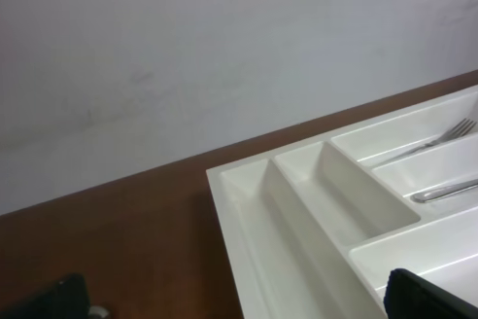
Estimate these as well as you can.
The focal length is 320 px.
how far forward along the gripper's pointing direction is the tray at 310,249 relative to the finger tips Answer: The tray at 310,249: 18.5 centimetres.
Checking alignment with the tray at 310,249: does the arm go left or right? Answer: Going by the photo, right.
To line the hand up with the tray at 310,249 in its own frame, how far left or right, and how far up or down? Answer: It's 7.3 centimetres right and 13.6 centimetres down in the gripper's frame.
